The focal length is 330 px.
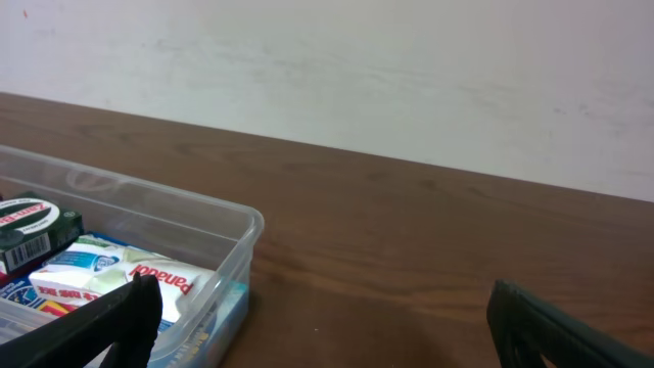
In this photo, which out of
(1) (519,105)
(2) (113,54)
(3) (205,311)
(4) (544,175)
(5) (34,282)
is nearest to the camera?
(3) (205,311)

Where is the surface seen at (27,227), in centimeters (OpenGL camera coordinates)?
(-24.0, -3.6, -26.6)

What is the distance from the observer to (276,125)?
63.2cm

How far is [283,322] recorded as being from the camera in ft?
0.946

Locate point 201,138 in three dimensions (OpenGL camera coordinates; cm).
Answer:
(-22.4, 8.1, -60.9)

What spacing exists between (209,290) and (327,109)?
454mm

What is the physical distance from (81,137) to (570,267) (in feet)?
2.464

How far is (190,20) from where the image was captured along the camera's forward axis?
0.572 meters

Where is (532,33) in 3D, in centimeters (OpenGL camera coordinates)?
(31.0, 22.2, -48.7)

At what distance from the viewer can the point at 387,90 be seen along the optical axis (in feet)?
1.851

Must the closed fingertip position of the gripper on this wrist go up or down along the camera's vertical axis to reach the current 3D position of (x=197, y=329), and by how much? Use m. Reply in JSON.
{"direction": "down", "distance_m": 0.067}

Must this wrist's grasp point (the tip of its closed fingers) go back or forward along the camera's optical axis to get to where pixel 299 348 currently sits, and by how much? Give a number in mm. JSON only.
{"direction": "forward", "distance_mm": 174}

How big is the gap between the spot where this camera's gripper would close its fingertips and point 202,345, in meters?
0.174

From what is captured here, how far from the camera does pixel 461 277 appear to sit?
359 mm

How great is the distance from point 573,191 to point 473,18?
0.347 m

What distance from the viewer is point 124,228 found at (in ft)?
1.016

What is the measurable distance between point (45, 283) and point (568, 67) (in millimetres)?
673

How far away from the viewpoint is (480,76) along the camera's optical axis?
1.727 ft

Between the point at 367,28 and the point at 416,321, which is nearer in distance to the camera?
the point at 416,321

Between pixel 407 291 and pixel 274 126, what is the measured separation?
41.2 centimetres

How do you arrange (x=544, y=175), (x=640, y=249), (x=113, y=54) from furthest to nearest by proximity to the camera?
1. (x=113, y=54)
2. (x=544, y=175)
3. (x=640, y=249)

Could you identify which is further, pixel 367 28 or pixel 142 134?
pixel 142 134

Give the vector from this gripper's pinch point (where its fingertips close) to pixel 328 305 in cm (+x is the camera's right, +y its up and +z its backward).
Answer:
(0.4, -8.0, -21.5)

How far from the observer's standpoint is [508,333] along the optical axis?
0.282 ft

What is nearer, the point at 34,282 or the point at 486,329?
the point at 34,282

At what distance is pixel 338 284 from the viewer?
333 mm

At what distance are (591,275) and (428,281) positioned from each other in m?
0.205
